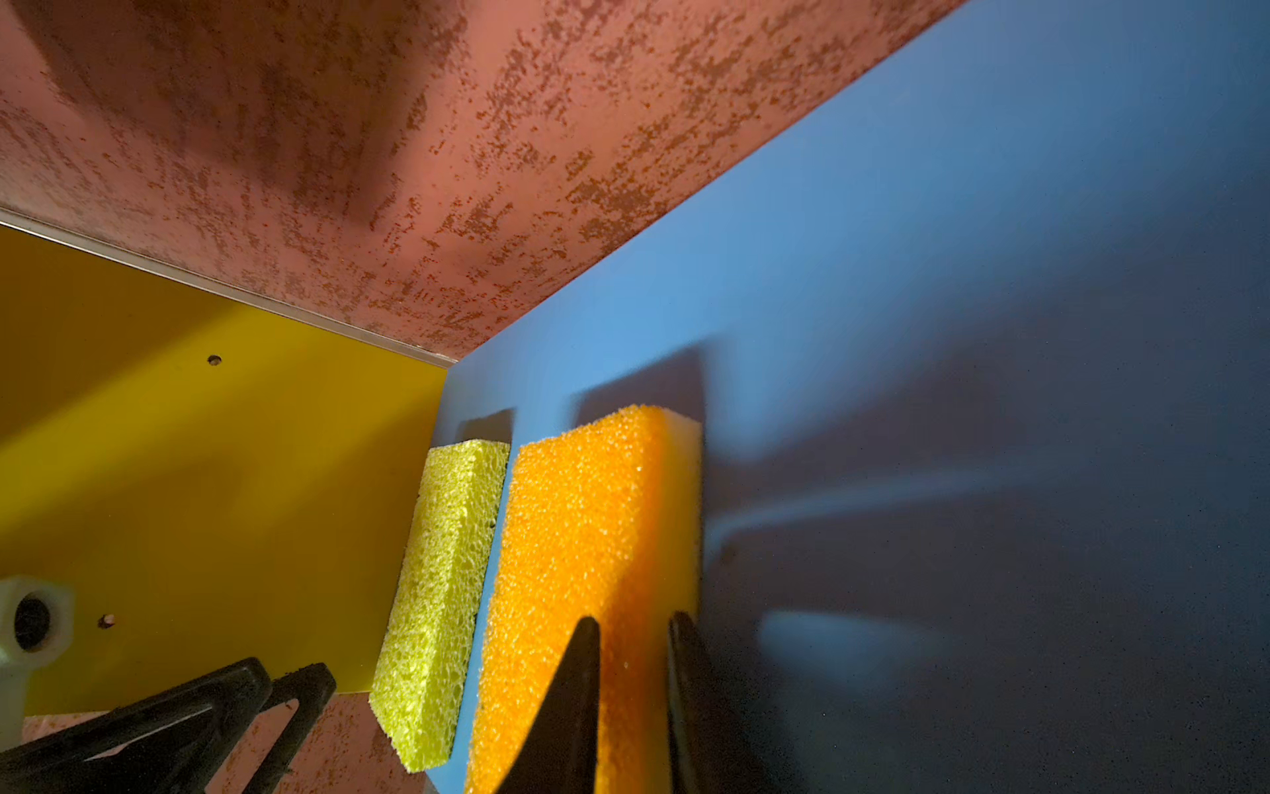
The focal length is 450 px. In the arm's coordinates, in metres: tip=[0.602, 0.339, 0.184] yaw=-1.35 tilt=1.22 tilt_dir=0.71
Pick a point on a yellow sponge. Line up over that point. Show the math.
Yellow sponge: pixel (602, 527)
Spot straight below the gripper: (628, 642)
Error right in the picture ≈ -0.004 m
Error up in the picture ≈ 0.023 m
Picture right, in the arm's axes = (cos(yaw), sin(yaw)) = (cos(-1.35), sin(-1.35)) = (0.219, -0.976)
Picture up, in the arm's axes = (-sin(yaw), cos(yaw)) = (0.976, 0.219)
Move = error right * picture right + error up * picture up = -0.004 * (0.219, -0.976) + 0.023 * (0.976, 0.219) = (0.022, 0.009) m
Target = tip + move = (0.602, 0.339) + (0.022, 0.009) = (0.624, 0.348) m
Distance to move = sqrt(0.022^2 + 0.009^2) = 0.024 m
Lined up before moving (within 0.02 m)? 0.024 >= 0.02, so no
